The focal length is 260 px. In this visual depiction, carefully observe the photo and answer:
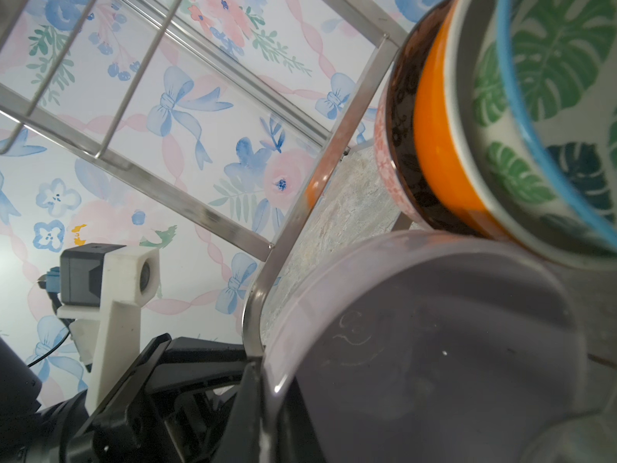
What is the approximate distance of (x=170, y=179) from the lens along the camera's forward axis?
1.750ft

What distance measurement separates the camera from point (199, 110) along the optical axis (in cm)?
54.6

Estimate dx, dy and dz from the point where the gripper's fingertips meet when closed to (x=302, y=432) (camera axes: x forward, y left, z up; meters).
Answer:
(-0.031, -0.013, 0.006)

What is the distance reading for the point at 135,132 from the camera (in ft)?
1.644

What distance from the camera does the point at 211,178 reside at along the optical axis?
22.32 inches

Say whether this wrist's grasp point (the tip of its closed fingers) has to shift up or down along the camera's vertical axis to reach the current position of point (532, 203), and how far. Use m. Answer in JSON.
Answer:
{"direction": "up", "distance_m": 0.057}

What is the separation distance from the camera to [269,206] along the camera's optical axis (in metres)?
0.623

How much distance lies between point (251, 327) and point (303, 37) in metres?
0.419

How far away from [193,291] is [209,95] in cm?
41.8

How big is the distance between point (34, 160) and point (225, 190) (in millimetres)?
370

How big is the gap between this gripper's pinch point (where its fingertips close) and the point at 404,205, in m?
0.089

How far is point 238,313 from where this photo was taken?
24.16 inches

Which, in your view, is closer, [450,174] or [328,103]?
[450,174]

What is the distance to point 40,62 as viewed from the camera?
0.430 metres

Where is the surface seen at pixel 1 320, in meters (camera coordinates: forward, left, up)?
(0.430, 0.608, -0.165)

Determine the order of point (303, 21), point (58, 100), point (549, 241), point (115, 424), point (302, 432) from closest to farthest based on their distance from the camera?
point (302, 432), point (549, 241), point (115, 424), point (303, 21), point (58, 100)

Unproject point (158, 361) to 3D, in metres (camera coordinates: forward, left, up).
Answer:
(0.157, 0.099, -0.080)

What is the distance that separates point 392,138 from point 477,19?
0.041 m

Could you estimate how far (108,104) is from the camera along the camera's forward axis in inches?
18.87

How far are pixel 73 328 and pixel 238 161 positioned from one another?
1.620ft

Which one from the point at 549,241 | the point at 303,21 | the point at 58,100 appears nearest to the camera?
the point at 549,241

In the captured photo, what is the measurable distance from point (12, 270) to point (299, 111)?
2.189 ft

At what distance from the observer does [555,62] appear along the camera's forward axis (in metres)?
0.103

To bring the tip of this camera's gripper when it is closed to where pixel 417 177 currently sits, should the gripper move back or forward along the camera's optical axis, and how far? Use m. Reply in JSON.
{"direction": "forward", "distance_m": 0.022}

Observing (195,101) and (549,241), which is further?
(195,101)

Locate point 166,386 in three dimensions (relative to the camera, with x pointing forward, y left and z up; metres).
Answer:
(0.139, 0.082, -0.083)

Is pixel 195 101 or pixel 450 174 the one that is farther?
pixel 195 101
